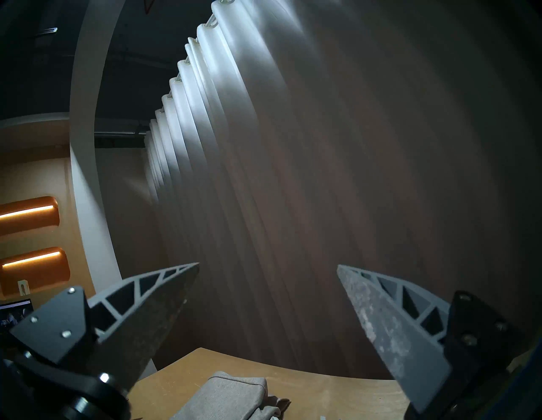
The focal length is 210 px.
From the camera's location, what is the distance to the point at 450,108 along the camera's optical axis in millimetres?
545

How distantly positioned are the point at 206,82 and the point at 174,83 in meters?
0.629

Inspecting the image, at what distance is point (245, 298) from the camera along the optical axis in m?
1.425

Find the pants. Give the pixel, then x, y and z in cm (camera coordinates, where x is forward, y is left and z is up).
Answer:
[228,395], at (33.3, 7.3, -34.8)

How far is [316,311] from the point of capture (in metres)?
1.032

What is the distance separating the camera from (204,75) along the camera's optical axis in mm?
1431

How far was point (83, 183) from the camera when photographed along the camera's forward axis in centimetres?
143.0

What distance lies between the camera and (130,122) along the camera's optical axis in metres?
2.599

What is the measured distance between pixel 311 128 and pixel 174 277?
0.953 metres

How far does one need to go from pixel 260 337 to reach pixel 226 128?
1.446 m

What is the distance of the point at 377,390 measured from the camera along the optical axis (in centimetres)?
29.6

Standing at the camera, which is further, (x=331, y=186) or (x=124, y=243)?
(x=124, y=243)

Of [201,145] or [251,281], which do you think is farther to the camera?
[201,145]

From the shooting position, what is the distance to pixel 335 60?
2.601 feet

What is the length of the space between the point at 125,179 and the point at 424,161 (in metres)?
2.941

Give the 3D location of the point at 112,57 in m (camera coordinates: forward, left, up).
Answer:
(2.741, 2.588, 2.536)

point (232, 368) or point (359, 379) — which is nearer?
point (359, 379)

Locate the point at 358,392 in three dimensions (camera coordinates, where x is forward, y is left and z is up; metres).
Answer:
(0.314, -0.164, -0.333)
